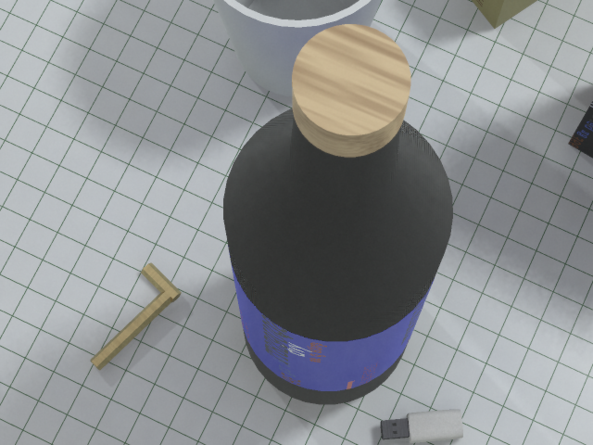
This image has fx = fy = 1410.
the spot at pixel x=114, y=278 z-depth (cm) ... 65.0
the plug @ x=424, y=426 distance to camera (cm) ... 62.1
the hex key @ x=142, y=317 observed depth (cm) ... 63.9
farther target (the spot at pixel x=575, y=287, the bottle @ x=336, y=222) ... spot at pixel x=575, y=287
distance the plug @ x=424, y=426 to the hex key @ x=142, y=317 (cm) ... 13.6
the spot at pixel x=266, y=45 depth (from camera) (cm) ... 59.6
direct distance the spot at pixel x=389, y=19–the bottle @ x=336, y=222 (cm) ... 28.8
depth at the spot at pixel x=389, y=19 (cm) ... 68.5
